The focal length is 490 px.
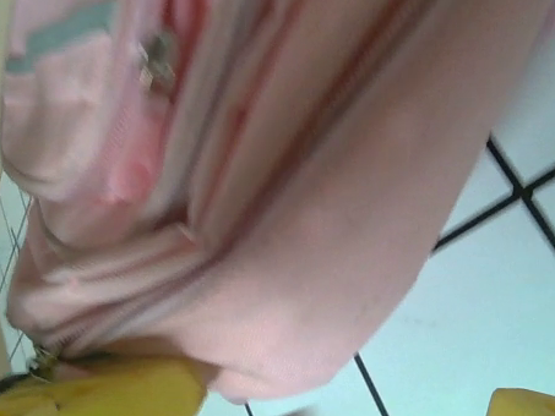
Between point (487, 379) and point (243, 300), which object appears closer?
point (243, 300)

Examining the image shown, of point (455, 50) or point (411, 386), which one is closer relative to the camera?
point (455, 50)

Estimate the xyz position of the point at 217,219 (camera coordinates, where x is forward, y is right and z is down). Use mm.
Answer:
(131, -16, 3)

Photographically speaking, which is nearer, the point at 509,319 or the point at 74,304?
the point at 74,304

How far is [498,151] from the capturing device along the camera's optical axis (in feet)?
0.55

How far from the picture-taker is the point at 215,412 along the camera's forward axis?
31.2cm

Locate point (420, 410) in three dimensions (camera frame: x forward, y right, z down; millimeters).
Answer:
(196, 59, 84)

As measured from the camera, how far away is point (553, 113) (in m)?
0.15

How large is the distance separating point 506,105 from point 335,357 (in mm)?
100

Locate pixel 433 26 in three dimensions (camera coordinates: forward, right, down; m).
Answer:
(0.131, 0.041, -0.047)

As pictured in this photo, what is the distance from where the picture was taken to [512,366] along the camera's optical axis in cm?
16.8

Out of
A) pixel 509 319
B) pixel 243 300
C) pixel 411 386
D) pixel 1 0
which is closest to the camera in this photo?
pixel 243 300

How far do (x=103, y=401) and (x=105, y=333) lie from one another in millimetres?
22

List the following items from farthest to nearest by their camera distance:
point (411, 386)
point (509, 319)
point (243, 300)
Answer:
point (411, 386) → point (509, 319) → point (243, 300)

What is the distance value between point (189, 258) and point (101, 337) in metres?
0.04

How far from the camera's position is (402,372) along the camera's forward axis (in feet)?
0.66

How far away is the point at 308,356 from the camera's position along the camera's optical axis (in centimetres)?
13.8

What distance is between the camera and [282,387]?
5.62 inches

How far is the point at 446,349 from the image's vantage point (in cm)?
18.6

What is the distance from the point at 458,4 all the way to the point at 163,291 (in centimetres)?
11.0

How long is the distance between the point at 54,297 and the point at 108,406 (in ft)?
0.13

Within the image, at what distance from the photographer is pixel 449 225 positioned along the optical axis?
182mm
